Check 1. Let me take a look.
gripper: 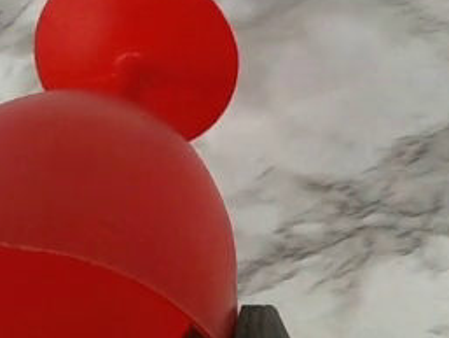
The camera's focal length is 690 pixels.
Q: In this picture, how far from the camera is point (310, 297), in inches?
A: 14.9
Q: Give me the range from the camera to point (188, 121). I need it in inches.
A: 9.8
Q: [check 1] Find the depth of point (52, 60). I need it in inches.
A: 9.8
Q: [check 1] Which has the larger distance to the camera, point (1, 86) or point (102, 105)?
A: point (1, 86)
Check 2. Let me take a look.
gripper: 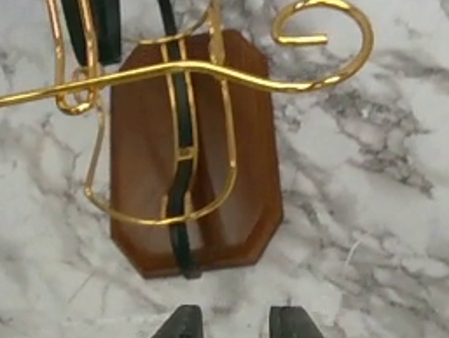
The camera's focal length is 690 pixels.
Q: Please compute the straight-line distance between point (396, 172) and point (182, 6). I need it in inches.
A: 10.0
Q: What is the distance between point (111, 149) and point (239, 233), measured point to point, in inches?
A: 5.4
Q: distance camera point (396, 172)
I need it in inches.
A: 21.0
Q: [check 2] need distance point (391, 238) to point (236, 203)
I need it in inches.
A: 4.8
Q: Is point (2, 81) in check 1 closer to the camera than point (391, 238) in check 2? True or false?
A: True.
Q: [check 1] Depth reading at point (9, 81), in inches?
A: 15.8
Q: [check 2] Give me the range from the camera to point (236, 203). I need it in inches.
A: 21.0
